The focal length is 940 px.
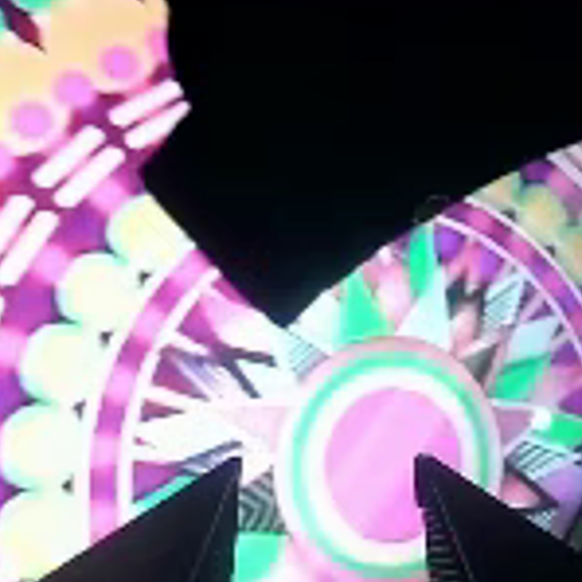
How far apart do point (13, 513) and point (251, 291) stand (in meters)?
0.149

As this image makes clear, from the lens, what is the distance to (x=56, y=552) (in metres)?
0.399

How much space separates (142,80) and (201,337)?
12.7cm

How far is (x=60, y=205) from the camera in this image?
42.7 centimetres

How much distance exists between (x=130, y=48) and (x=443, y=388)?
0.750ft

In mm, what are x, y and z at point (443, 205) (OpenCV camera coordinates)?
(81, -46, 502)

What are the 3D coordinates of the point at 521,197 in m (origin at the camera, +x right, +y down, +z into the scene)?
(0.128, -0.052, 0.521)

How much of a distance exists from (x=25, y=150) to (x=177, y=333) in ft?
0.352

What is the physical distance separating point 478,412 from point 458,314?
0.171 ft

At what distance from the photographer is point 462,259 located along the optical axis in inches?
19.68

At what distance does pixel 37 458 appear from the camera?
1.314 feet

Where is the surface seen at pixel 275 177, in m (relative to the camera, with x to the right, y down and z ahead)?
(-0.008, -0.056, 0.469)

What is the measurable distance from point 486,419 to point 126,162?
0.735 ft

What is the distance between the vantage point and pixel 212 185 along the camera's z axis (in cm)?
45.6

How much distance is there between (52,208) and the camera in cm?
42.5

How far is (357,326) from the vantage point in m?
0.471

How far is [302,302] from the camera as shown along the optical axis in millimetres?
462

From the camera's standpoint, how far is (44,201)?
0.425 m
